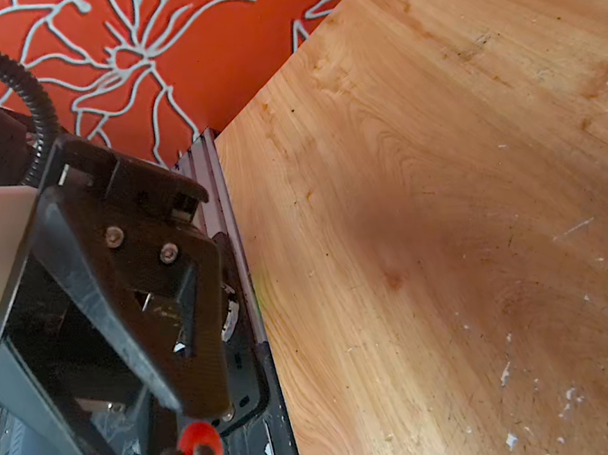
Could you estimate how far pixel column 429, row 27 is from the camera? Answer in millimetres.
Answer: Around 464 millimetres.
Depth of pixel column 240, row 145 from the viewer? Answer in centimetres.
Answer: I'd estimate 59.5 centimetres.
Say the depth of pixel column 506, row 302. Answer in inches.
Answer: Roughly 12.2 inches.
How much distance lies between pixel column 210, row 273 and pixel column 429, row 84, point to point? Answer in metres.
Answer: Around 0.322 metres.
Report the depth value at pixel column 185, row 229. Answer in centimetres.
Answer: That's 17.2 centimetres.
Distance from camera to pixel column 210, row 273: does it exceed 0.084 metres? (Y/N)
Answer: Y
